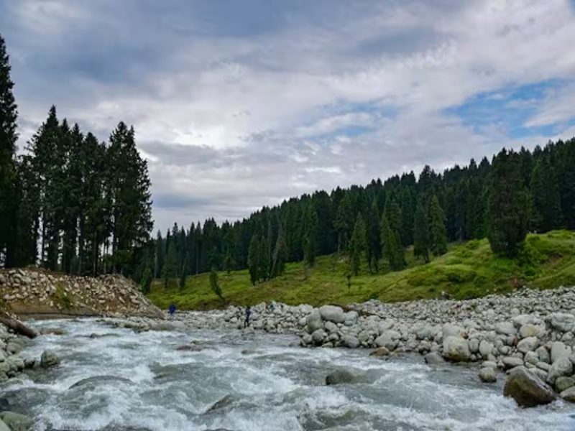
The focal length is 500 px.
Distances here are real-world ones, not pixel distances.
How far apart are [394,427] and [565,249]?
5702cm

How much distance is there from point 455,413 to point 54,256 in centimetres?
5155

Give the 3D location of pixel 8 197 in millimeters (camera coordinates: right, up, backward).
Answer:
(-26798, 1763, -47938)

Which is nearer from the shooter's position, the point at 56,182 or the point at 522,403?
the point at 522,403

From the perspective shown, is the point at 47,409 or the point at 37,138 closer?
the point at 47,409

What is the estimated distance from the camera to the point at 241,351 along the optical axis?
2656cm

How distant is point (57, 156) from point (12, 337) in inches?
1335

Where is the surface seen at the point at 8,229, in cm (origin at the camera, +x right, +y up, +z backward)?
(-2767, -139, -4938)

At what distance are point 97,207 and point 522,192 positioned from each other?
5252 cm

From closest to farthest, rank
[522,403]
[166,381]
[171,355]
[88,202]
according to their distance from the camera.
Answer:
[522,403]
[166,381]
[171,355]
[88,202]

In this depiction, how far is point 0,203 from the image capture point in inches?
1809

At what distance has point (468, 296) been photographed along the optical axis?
5519 centimetres

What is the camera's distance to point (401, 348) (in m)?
27.4

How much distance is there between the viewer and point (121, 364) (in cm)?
2103

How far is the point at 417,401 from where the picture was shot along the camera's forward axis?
15953 millimetres

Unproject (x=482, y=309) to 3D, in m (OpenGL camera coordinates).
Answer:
(16.13, -7.75, -41.19)

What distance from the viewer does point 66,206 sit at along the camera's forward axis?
5225cm

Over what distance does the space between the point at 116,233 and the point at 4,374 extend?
36.9m

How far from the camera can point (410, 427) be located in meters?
13.2

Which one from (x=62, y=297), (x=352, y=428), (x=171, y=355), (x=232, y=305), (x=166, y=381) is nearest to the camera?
(x=352, y=428)

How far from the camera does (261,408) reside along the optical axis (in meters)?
14.7

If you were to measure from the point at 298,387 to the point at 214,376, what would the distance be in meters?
3.77

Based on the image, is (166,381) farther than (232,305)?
No
